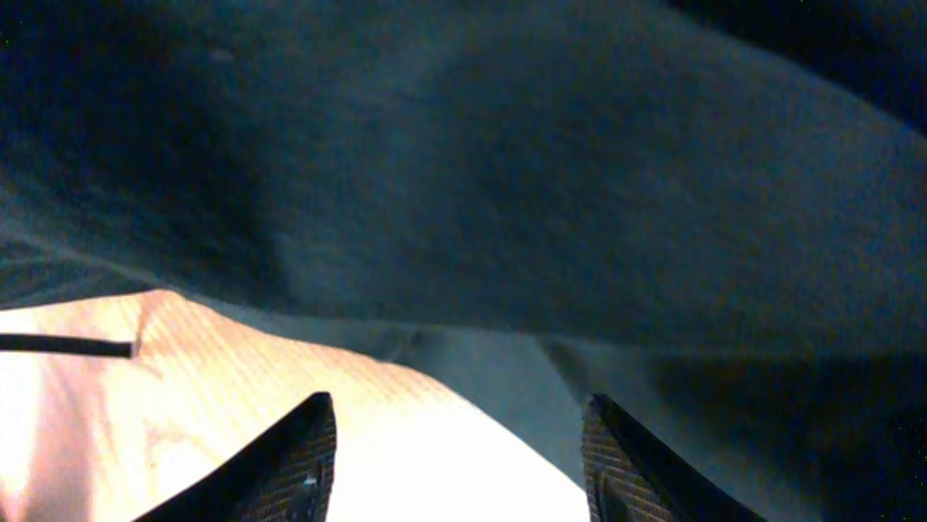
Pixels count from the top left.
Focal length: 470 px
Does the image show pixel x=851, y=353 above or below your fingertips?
above
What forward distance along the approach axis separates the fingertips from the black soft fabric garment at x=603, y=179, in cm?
about 8.9 cm
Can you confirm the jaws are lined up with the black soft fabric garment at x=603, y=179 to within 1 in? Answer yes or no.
no
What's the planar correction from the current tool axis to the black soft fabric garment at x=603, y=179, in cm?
5.0 cm right, 2.9 cm up
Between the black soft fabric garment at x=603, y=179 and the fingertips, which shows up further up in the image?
the black soft fabric garment at x=603, y=179
